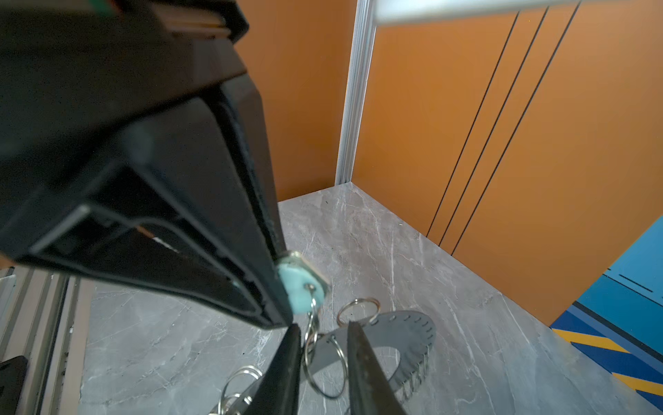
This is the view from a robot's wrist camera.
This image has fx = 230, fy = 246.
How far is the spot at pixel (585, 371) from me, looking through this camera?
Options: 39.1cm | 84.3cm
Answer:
39.1cm
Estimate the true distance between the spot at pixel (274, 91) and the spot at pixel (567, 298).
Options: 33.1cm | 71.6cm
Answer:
71.6cm
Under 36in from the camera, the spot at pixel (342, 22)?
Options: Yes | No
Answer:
Yes
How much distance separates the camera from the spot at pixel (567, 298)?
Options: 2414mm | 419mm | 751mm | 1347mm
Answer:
419mm
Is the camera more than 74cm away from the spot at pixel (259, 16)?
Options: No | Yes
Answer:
No
